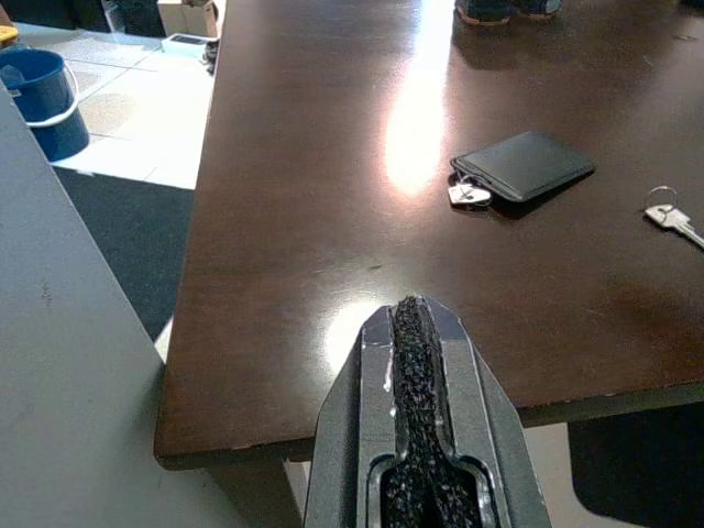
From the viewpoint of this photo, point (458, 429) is 6.6 centimetres away.
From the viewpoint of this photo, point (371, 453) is 6.5 centimetres away.
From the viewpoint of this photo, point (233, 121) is 38.4 centimetres away.
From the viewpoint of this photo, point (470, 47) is 49.8 centimetres away.
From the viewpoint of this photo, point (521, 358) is 22.2 centimetres away.
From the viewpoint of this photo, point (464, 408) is 6.9 centimetres away.
